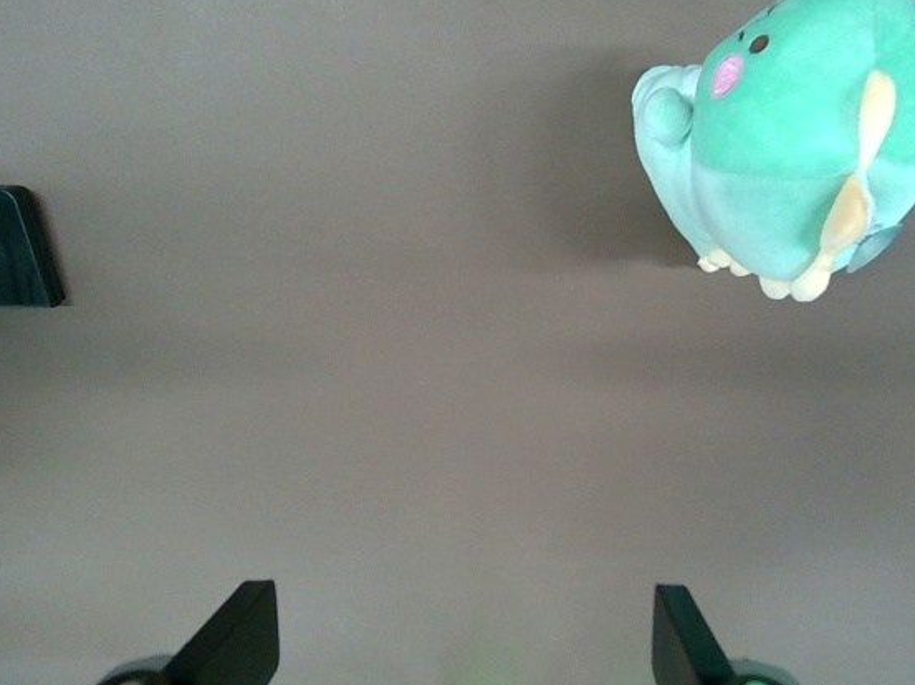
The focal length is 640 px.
### In the approach direction, what's the distance between the fingertips and the green plush toy at (791,149)?
approx. 0.106 metres

### L/R offset to the green plush toy at (791,149) from the tips?
right 0.123 metres

### Estimate the vertical offset, in the end effector's frame, from the end-effector axis to the green plush toy at (791,149).
up 0.135 metres

